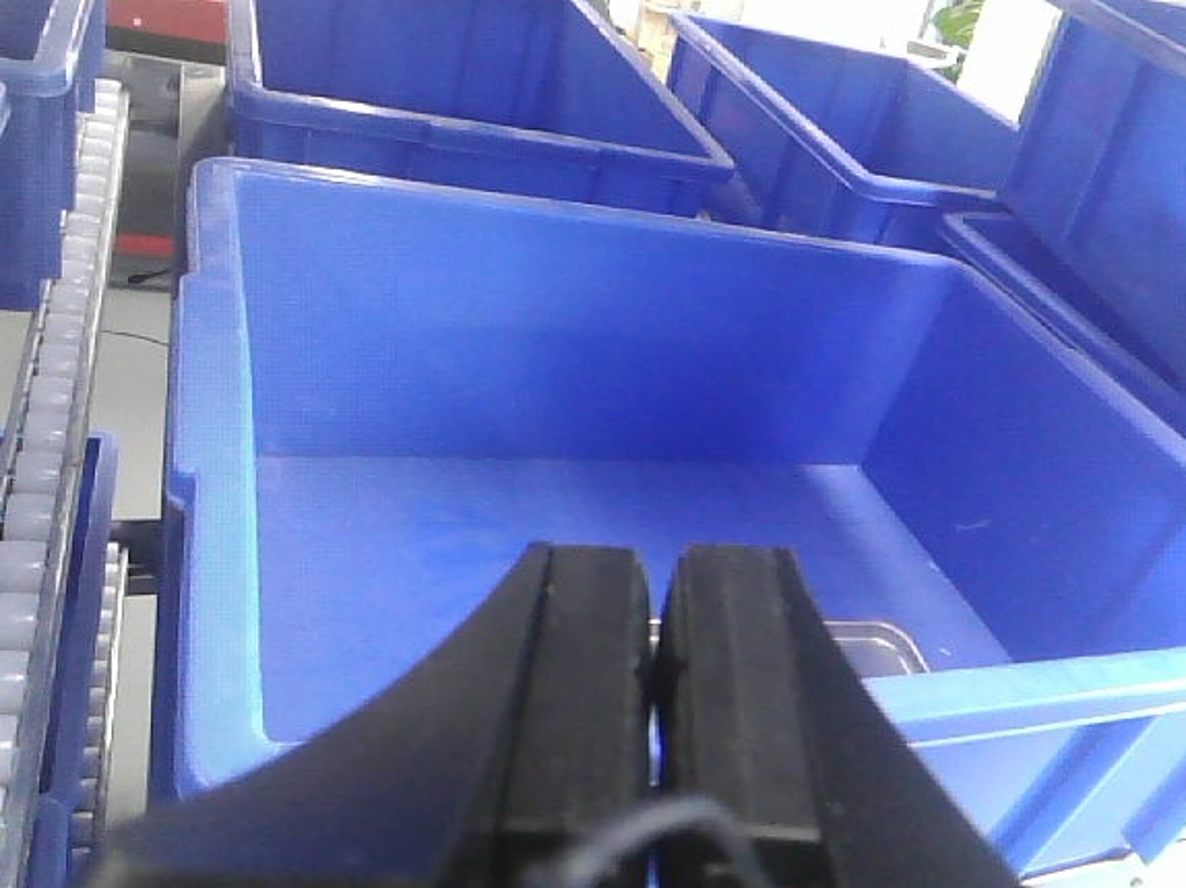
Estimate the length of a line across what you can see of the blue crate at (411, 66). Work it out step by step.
Actual size ≈ 34.4 cm
Edge pixels: (229, 40), (677, 104)
Size in pixels = sqrt((677 - 229)^2 + (104 - 40)^2) = 453 px
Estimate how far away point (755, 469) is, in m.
0.695
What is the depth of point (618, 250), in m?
0.570
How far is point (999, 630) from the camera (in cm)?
61.6
